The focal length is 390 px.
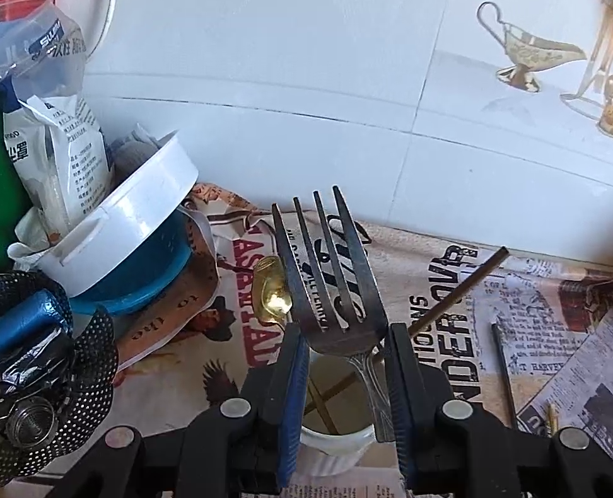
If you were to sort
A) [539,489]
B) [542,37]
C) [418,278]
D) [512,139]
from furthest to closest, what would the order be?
[418,278] → [512,139] → [542,37] → [539,489]

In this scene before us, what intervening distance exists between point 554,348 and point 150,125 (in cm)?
54.4

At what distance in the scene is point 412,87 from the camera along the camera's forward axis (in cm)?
35.0

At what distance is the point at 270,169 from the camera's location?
16.80 inches

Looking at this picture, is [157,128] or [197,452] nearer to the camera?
[197,452]

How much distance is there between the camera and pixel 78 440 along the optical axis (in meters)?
0.235

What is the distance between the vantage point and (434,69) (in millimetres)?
334

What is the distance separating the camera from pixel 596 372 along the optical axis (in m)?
0.360

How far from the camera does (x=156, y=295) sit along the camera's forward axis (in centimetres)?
34.9

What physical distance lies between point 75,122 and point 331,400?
0.294 metres

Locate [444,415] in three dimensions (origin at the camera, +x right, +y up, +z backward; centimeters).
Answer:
(2.9, -3.6, -7.4)

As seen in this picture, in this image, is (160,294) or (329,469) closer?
(329,469)

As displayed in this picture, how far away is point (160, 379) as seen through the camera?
1.072ft

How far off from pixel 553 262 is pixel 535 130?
0.597 ft

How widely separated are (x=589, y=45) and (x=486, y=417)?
0.409 m

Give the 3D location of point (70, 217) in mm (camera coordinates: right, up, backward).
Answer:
(-187, 23, -264)

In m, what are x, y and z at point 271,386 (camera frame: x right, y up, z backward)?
(-0.009, -0.033, -0.090)

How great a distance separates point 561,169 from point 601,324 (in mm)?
239

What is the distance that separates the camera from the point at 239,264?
1.479ft

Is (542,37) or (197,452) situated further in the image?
(542,37)

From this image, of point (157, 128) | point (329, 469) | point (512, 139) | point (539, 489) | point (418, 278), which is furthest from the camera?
point (418, 278)

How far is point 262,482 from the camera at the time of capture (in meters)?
0.069

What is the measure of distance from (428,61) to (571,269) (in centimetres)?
33.3
